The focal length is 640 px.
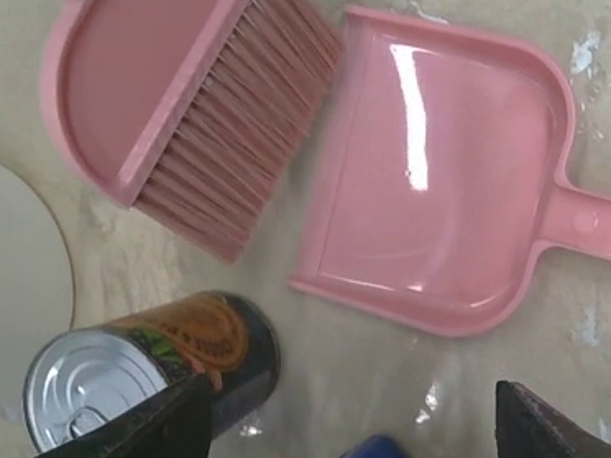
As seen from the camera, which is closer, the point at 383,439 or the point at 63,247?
the point at 383,439

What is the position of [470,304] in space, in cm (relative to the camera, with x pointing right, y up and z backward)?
(8.4, -3.8, -31.8)

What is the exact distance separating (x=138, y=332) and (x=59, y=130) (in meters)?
0.091

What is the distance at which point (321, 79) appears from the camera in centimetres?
30.0

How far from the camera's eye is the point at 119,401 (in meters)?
0.268

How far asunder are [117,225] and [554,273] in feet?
0.809

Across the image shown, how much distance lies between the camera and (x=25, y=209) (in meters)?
0.378

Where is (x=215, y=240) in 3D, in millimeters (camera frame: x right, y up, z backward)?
(-37, -5, -281)

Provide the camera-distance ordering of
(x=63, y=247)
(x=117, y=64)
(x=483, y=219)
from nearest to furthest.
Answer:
(x=117, y=64) → (x=483, y=219) → (x=63, y=247)

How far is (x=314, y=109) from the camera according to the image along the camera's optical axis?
30.2 centimetres

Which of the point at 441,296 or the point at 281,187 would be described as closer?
the point at 441,296

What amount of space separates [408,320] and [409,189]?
0.067 metres

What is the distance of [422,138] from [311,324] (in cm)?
11.6

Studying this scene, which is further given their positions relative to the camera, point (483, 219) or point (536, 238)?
point (483, 219)

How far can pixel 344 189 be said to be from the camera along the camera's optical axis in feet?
1.111

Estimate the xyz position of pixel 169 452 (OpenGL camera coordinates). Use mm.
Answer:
(-25, -42, -120)

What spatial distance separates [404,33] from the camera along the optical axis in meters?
0.323

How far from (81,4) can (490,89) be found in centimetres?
18.5

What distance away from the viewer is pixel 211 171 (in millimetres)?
270

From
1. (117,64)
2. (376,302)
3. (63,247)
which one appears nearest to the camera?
(117,64)

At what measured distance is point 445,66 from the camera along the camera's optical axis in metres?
0.317

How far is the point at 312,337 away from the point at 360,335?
0.027 metres

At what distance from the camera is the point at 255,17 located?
26.3 centimetres
